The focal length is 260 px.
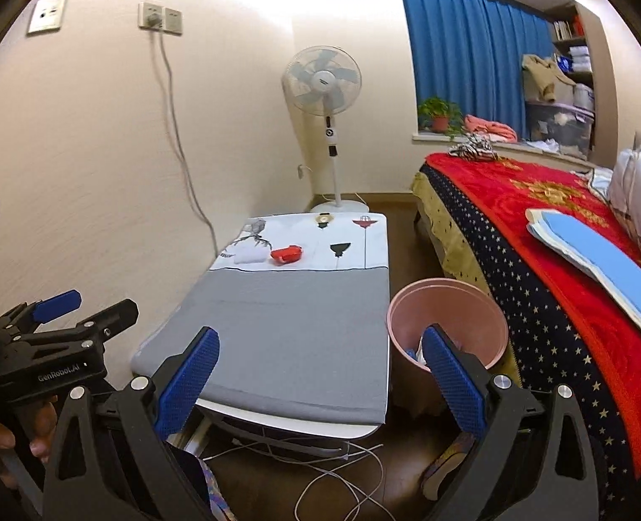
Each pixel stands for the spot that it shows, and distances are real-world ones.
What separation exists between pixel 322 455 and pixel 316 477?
6.1cm

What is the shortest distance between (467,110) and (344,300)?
7.636 feet

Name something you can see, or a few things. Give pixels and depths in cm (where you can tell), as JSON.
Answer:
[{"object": "pink trash bin", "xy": [448, 320], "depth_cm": 55.1}, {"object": "bed", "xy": [542, 253]}]

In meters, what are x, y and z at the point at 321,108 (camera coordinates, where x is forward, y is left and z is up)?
(1.332, -0.009, 0.895)

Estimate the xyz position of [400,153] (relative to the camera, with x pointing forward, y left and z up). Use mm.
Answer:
(1632, -558, 744)

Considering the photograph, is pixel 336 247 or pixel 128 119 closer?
pixel 128 119

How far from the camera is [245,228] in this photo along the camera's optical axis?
86.8 cm

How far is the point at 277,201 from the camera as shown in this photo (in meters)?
1.20

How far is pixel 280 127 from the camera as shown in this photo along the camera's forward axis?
1.21m

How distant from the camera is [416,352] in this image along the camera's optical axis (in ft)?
1.92

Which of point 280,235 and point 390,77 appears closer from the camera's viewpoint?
point 280,235

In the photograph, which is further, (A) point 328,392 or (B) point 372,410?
(A) point 328,392

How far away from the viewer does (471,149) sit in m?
0.92

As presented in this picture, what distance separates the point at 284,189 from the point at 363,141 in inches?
28.96

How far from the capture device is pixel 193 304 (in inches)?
21.43

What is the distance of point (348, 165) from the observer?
173.2cm

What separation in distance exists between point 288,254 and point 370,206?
4.158 feet

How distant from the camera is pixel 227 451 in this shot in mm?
493
